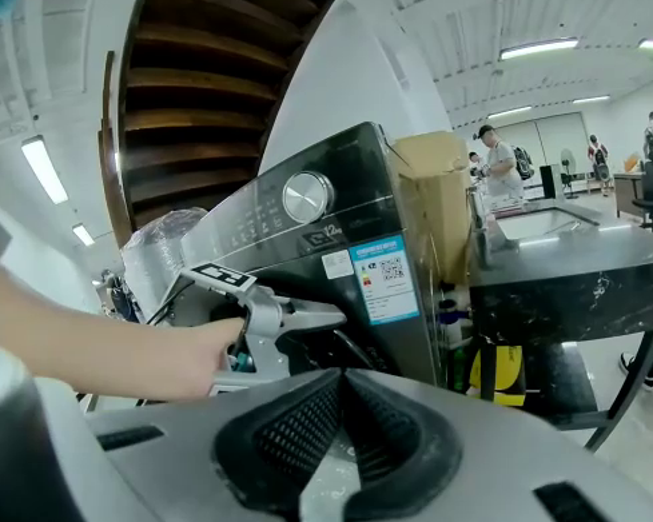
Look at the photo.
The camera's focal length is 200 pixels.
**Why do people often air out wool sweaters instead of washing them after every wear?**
Airing them out freshens the wool while avoiding the shrinking and wear that frequent washing can cause.

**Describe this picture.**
A wide-angle view shows a hand holding a gripper device near a dark front-loading appliance with a round dial, with a dark table and several people in a bright room behind it.

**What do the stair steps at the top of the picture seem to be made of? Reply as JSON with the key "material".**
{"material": "wood"}

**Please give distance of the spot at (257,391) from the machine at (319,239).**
about 20.5 centimetres

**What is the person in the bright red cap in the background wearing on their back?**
The cap is dark, not red; they wear a backpack.

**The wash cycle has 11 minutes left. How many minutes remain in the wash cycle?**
The wash cycle has 11 minutes left.

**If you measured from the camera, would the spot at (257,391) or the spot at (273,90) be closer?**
the spot at (257,391)

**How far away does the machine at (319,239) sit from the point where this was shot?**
about 26.3 centimetres

